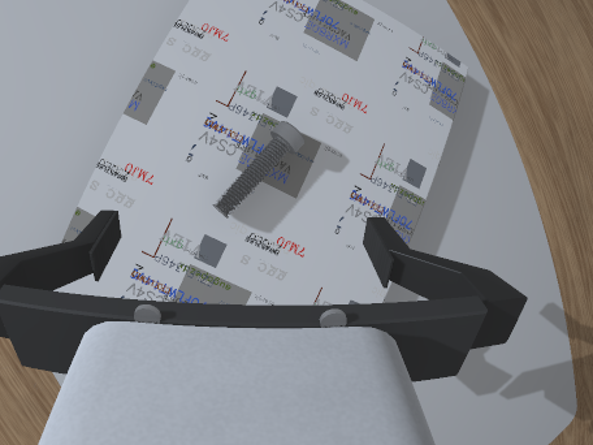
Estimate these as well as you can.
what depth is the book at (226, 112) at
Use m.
0.187

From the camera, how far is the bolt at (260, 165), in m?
0.180

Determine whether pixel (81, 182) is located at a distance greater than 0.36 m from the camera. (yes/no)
no

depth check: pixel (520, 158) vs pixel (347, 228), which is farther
pixel (520, 158)

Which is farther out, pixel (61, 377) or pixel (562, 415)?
pixel (562, 415)

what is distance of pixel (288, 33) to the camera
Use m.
0.192

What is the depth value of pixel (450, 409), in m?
0.240

